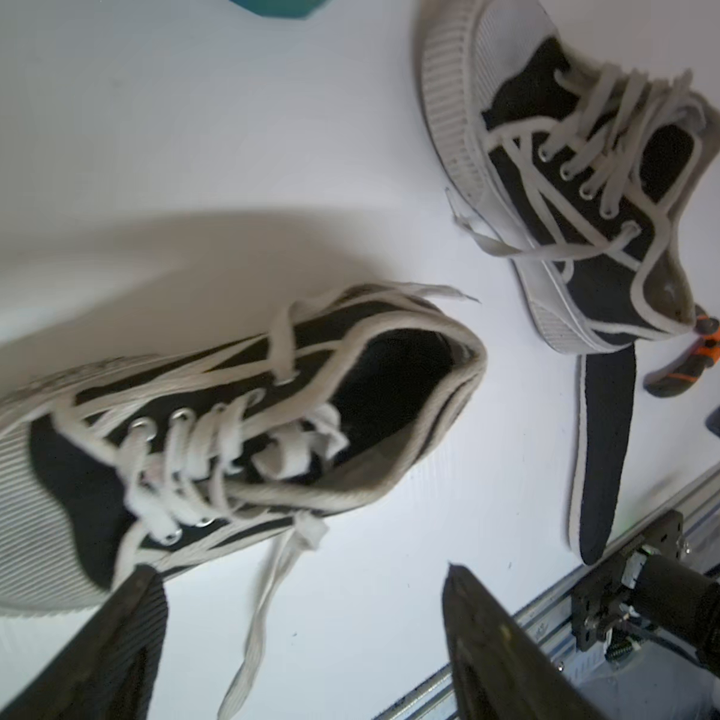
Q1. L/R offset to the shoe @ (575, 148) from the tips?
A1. Right 14.4 cm.

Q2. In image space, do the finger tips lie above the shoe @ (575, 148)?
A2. No.

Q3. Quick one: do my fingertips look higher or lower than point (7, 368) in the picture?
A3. Lower.

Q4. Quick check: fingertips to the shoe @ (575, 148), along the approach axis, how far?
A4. 17.4 cm.

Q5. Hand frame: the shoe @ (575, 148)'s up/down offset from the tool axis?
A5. Up 8.5 cm.

